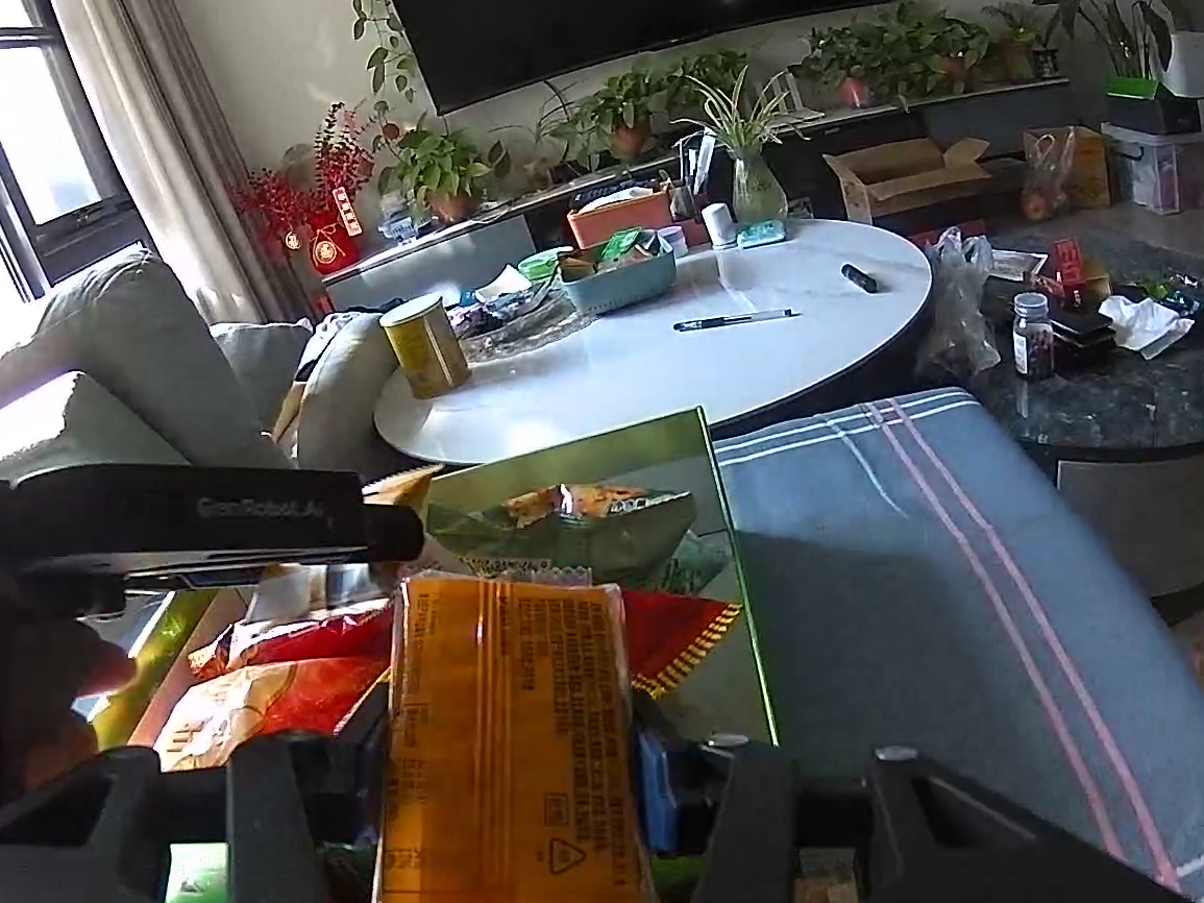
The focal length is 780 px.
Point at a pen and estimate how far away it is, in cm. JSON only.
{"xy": [701, 324], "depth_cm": 84.3}
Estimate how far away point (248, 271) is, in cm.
217.8
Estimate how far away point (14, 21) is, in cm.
158.0
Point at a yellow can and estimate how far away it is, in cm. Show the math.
Location: (423, 339)
Edges: (407, 301), (447, 391)
Size in the image = √((447 - 407)² + (391 - 301)²) = 98 px
Real size ≈ 12.2 cm
Depth = focal length × real size / size in the image = 780 × 12.2 / 98 = 97.1 cm
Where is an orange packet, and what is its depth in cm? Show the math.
Location: (510, 800)
Edges: (389, 742), (629, 754)
Size in the image = √((629 - 389)² + (754 - 742)²) = 240 px
Real size ≈ 3.6 cm
Depth = focal length × real size / size in the image = 780 × 3.6 / 240 = 11.7 cm
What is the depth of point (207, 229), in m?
2.025
